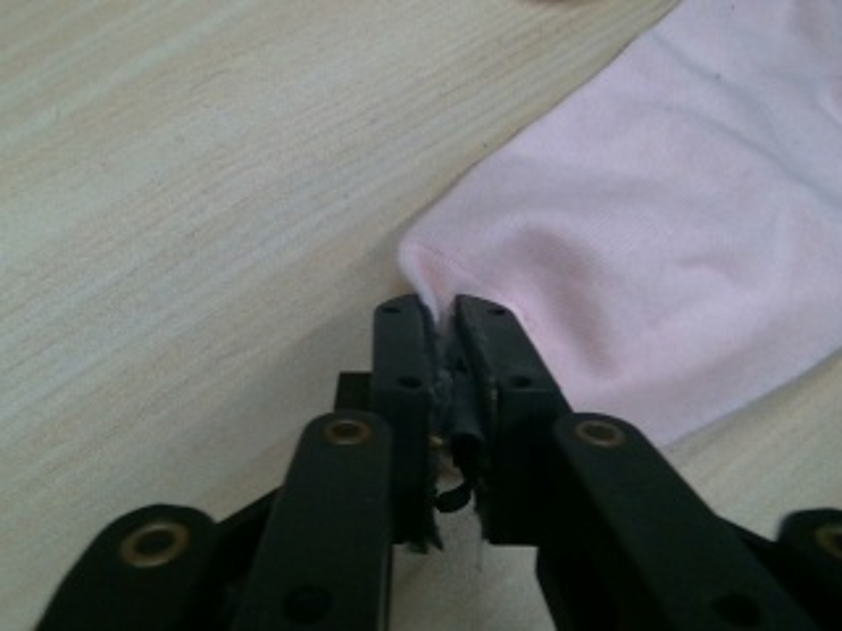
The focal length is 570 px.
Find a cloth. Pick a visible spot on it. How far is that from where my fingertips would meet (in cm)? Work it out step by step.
Where the fingertips would meet: at (438, 353), depth ≈ 11.4 cm
Cloth: at (698, 227), depth ≈ 11.0 cm
Ahead = object depth - fingertip depth = 11.0 - 11.4 = -0.4 cm
Right of the fingertips ≈ 5.0 cm
Down from the fingertips ≈ -2.5 cm
Distance = √(ahead² + right² + down²) = √((-0.4)² + 5.0² + (-2.5)²) = 5.6 cm
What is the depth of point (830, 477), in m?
0.122
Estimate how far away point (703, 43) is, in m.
0.145
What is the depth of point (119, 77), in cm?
12.4
